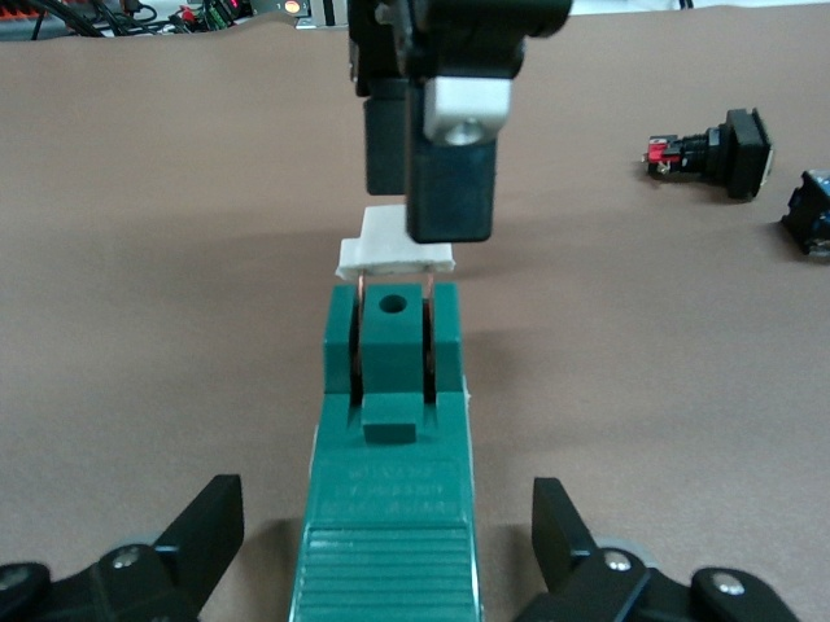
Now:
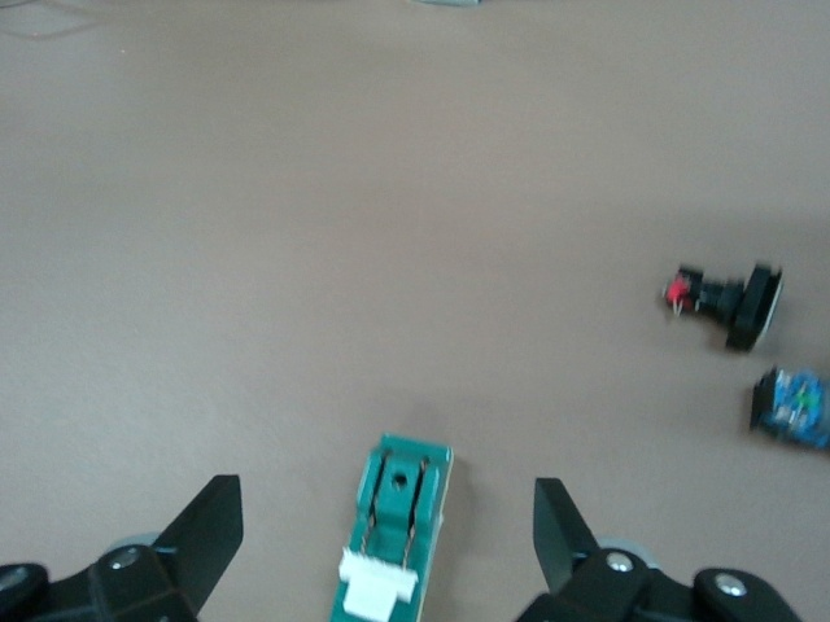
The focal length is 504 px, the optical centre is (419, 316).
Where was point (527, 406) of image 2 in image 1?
[534, 275]
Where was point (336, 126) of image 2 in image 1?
[233, 100]
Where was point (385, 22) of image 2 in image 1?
[278, 41]
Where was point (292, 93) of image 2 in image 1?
[178, 85]
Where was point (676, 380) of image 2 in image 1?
[695, 228]
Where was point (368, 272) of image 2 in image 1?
[290, 193]
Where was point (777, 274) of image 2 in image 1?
[753, 112]
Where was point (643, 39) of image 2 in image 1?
hidden
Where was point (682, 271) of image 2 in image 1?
[655, 137]
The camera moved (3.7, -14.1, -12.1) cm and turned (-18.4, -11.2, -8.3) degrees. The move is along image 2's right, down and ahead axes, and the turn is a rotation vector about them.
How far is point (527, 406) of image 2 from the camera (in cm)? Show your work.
In image 1: (534, 275)
Lens distortion: small
Corrected for the turn = (534, 275) rotated by (18.4, 11.2, 8.3) degrees = (677, 121)
Shift in y = 121 - 406 = -285 px
Pixels from centre = 121 - 316 = -195 px
Depth = (focal length × move down - pixels from centre × move ahead) / shift = (504 × (-14.1) - (-195) × (-12.1)) / (-285) = (-7106.4 - 2359.5) / (-285) = -9465.9 / (-285) = 33.2 cm
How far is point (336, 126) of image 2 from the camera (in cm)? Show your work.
In image 1: (233, 100)
Lens distortion: small
Corrected for the turn = (233, 100) rotated by (18.4, 11.2, 8.3) degrees = (361, -136)
Shift in y = -136 - 126 = -262 px
Pixels from centre = -136 - 316 = -452 px
Depth = (focal length × move down - pixels from centre × move ahead) / shift = (504 × (-14.1) - (-452) × (-12.1)) / (-262) = (-7106.4 - 5469.2) / (-262) = -12575.6 / (-262) = 48.0 cm
